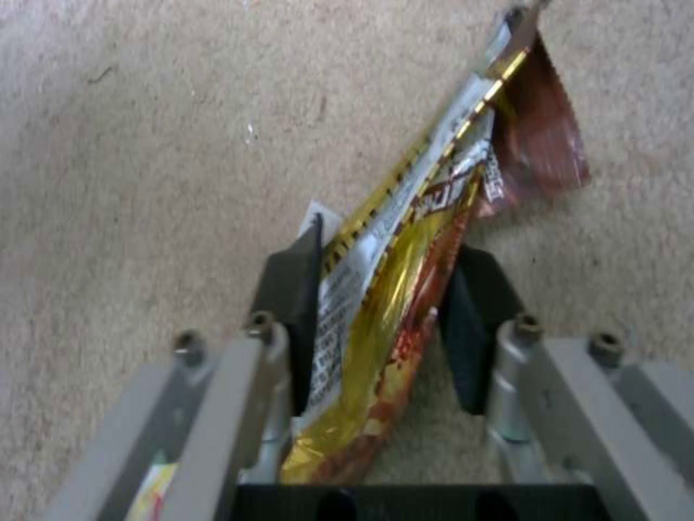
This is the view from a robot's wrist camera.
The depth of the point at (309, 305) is 0.097 m.
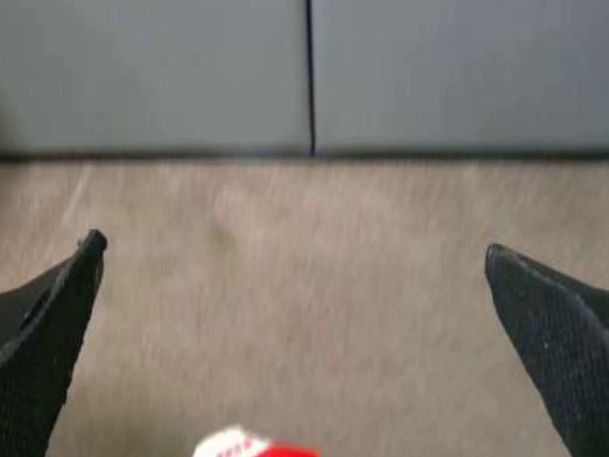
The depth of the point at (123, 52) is 0.617 m.
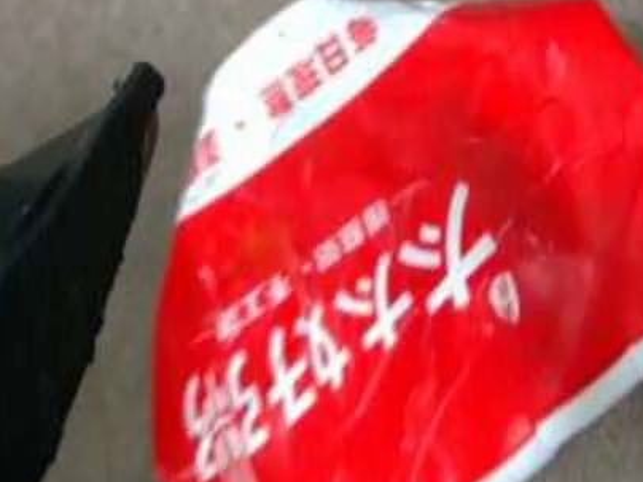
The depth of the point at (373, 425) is 0.177 m.
